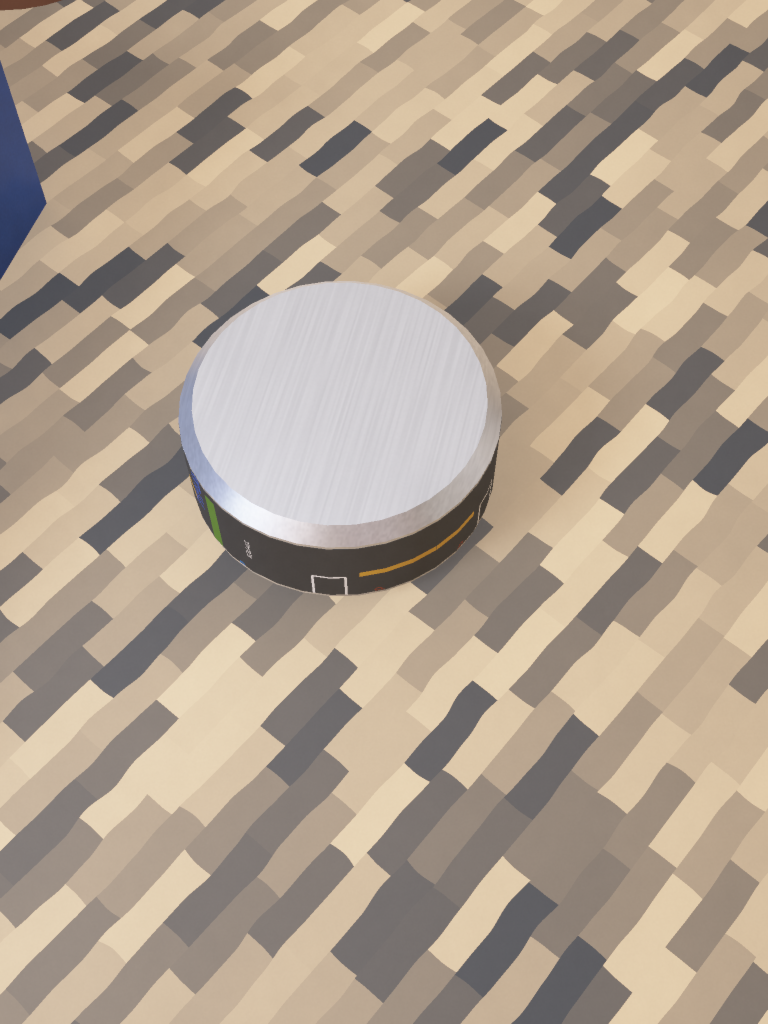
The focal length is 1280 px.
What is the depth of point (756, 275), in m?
0.398
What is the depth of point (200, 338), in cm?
38.6
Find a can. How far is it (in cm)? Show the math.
Pixel: (341, 436)
Endpoints: (181, 438), (498, 438)
Apparent size = 498 - 181 = 317 px
Actual size ~ 8.2 cm
Distance from the camera = focal length * actual size / apparent size = 1280 * 8.2 / 317 = 33.1 cm
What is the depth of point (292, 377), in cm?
33.6
